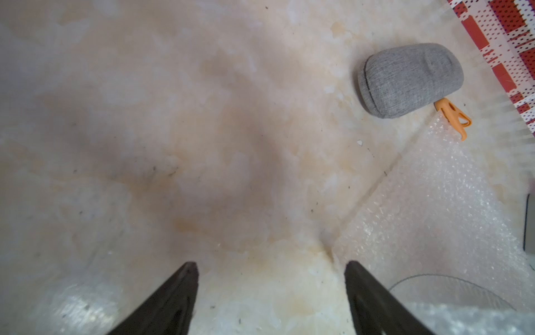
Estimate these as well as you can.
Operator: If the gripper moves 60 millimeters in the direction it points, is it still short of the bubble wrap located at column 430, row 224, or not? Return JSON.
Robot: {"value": true}
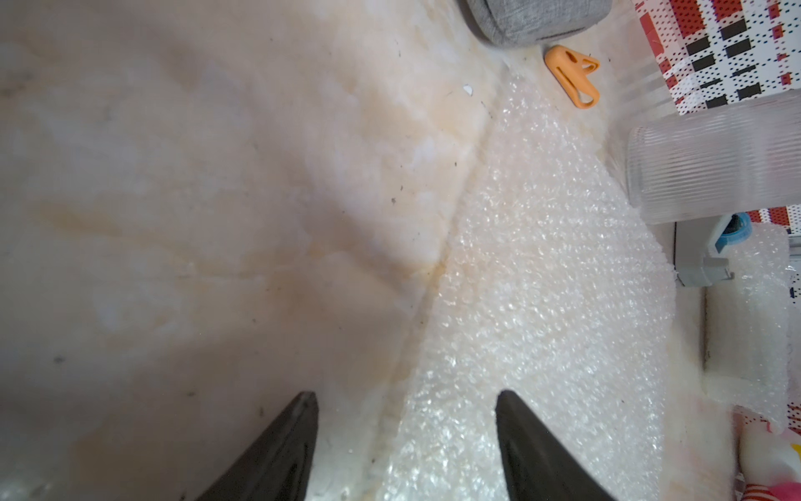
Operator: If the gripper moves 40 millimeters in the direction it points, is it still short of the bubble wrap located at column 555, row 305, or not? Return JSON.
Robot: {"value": true}
